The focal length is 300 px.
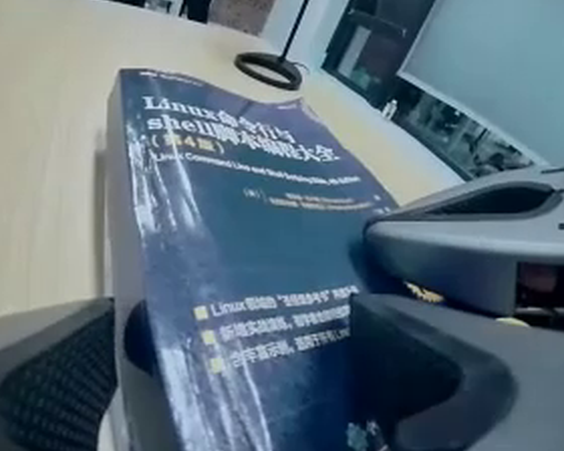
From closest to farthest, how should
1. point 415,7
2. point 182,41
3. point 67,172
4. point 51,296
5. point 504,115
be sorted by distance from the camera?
point 51,296 → point 67,172 → point 182,41 → point 504,115 → point 415,7

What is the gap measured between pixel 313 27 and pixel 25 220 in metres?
3.314

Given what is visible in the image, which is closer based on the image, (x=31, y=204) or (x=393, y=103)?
(x=31, y=204)

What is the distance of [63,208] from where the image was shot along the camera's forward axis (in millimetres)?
155

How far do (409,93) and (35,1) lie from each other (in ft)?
8.861

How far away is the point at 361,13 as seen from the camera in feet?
8.455

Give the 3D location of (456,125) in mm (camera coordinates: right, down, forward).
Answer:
(1369, -706, 2163)

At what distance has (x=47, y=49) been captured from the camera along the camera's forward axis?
0.270 metres

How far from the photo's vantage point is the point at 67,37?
0.317 metres

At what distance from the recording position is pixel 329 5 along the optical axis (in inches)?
100.09

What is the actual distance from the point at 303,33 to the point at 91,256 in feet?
11.212

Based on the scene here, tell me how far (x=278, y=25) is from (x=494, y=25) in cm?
241.1

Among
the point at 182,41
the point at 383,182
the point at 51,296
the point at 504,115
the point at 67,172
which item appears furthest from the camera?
the point at 504,115

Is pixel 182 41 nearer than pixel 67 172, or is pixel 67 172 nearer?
pixel 67 172

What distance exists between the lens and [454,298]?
0.129 m

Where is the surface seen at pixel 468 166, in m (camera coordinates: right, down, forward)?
(1.409, -0.387, 2.145)

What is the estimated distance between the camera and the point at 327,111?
0.528 metres

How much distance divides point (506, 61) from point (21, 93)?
101.47 inches

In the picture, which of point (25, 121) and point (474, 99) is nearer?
point (25, 121)

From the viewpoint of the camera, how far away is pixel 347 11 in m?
2.654

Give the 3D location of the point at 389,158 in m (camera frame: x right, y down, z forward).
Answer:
(0.175, -0.103, 0.477)

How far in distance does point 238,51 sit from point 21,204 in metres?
0.628

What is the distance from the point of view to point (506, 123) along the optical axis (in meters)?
1.830
